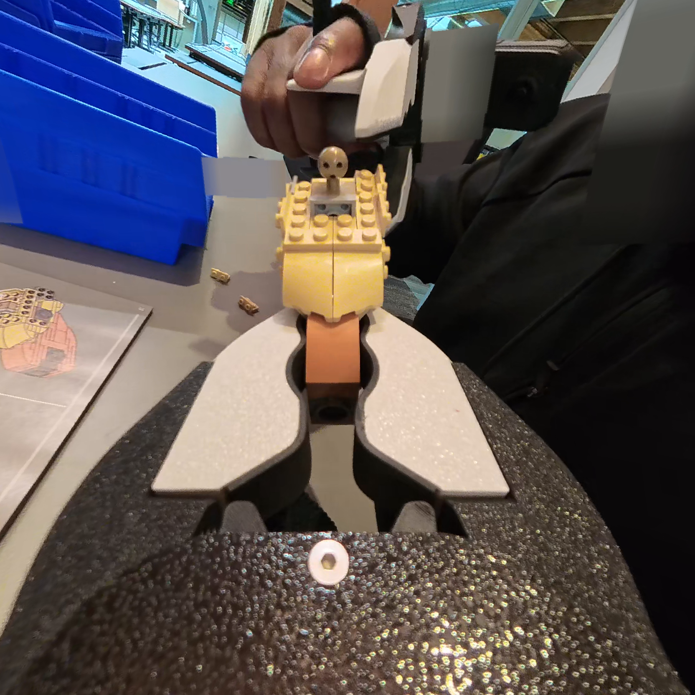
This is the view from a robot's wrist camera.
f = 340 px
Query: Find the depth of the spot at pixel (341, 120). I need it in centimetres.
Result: Approx. 19.0 centimetres
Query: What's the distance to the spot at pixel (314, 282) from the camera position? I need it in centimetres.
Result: Approx. 10.2 centimetres
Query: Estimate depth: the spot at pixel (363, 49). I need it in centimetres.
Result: Approx. 15.4 centimetres
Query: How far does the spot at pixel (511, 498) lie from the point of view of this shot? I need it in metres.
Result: Approx. 0.065 metres
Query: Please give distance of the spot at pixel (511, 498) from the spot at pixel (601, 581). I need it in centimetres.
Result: Approx. 1.5 centimetres
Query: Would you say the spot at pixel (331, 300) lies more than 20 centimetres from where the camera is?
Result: Nope
